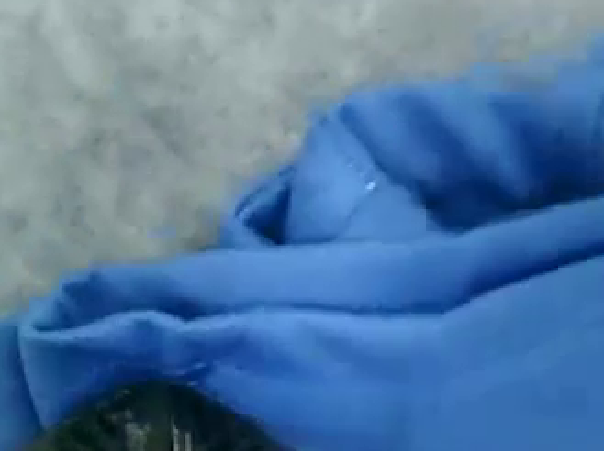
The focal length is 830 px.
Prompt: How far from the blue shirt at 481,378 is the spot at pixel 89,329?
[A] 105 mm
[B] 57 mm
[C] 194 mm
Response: B

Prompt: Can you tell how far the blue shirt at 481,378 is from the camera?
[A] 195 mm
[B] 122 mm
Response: B

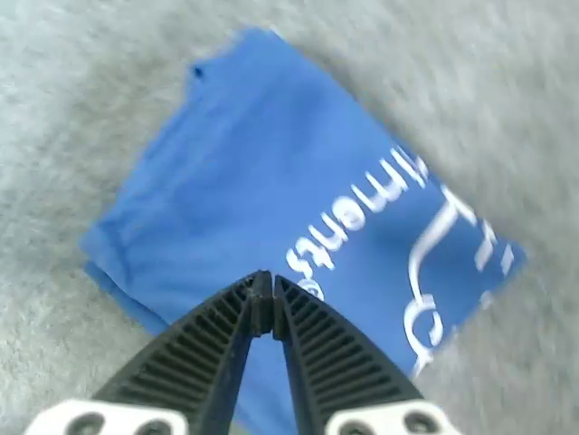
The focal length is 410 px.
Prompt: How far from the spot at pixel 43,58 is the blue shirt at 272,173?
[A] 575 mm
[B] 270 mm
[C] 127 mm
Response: C

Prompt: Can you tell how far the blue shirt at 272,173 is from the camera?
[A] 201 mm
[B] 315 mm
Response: A

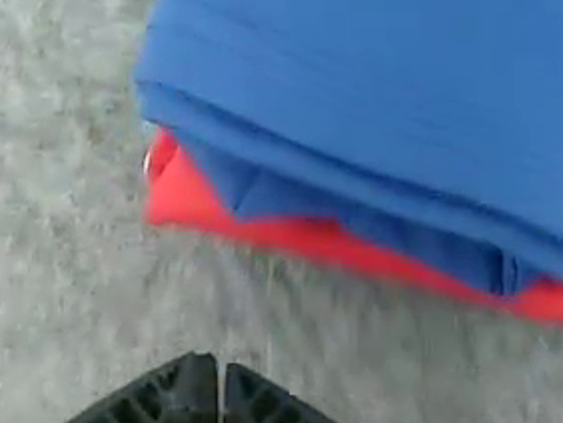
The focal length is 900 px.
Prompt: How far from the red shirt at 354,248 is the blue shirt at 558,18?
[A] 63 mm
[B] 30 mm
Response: A

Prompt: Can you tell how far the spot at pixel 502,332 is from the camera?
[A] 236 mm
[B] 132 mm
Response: A

